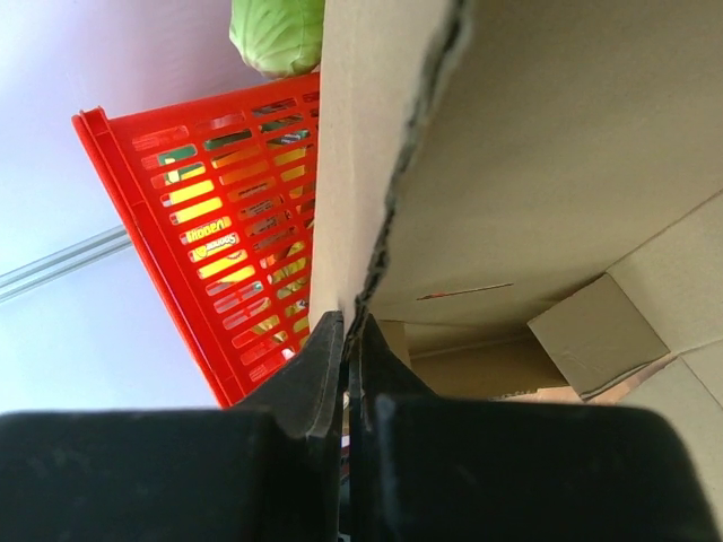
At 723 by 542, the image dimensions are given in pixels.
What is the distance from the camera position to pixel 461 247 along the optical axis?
8.04 inches

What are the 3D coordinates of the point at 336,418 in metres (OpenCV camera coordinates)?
(-0.004, 0.026, 0.085)

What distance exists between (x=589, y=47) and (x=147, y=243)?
31.3 centimetres

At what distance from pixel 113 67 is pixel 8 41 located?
107 millimetres

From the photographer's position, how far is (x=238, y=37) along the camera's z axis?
1.405ft

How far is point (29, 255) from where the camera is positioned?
2.514 feet

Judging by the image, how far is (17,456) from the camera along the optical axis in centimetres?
3.2

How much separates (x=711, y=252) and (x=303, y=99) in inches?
12.99

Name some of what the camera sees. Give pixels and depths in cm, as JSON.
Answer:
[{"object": "wall", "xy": [8, 147], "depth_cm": 56.6}]

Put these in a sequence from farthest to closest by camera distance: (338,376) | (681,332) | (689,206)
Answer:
(681,332) > (689,206) > (338,376)

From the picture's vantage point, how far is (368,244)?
0.353 feet

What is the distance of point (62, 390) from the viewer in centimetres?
75.8

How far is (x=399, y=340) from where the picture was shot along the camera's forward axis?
25.0 cm

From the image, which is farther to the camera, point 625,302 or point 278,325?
point 278,325

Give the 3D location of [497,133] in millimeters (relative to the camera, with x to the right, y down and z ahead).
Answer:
(41, -41, 146)

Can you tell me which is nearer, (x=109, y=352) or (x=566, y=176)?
(x=566, y=176)

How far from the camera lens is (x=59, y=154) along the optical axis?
0.615 m
